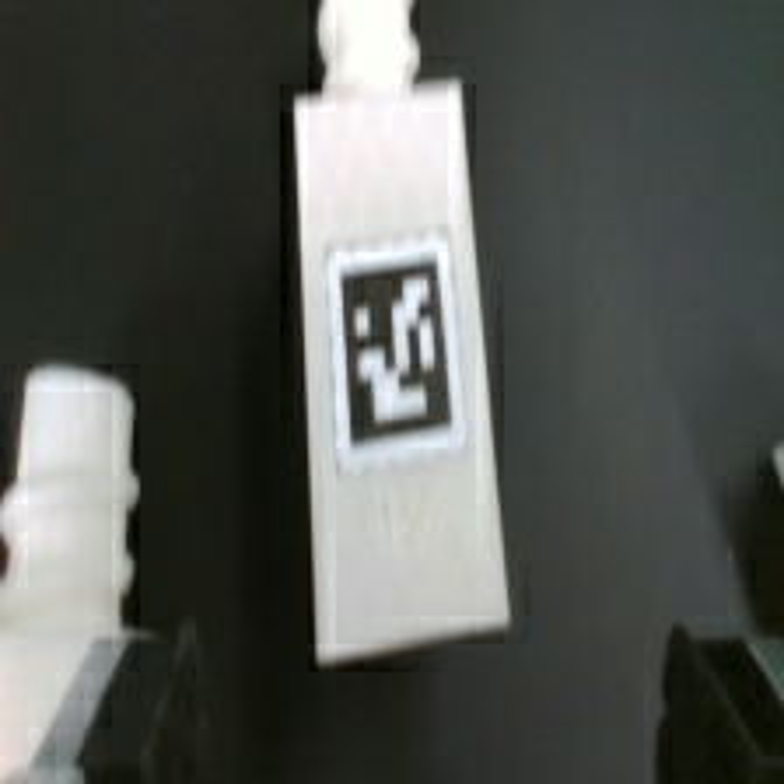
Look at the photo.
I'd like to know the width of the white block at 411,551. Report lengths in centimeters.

3.5 cm

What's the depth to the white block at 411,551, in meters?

0.102 m

